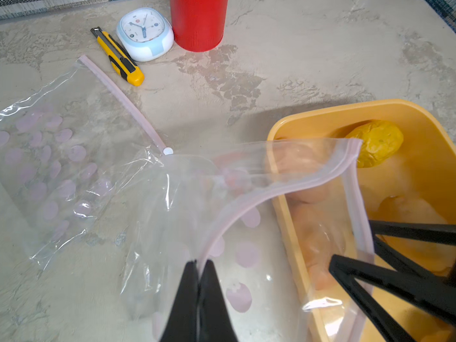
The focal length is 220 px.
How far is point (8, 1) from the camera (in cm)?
35.6
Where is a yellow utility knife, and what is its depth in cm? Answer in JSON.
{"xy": [126, 68], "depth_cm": 39.1}
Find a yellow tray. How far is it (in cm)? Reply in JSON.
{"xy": [427, 169], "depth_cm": 31.2}
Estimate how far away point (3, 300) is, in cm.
27.2
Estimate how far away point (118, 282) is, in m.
0.28
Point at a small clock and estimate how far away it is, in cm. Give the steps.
Location: (143, 28)
Endpoints: (131, 11), (160, 55)
Span in pixels = √((160 - 131)² + (55 - 11)²) = 53 px
Physical span ≈ 10.3 cm
Depth = focal length × physical span / span in pixels = 220 × 10.3 / 53 = 42.8 cm
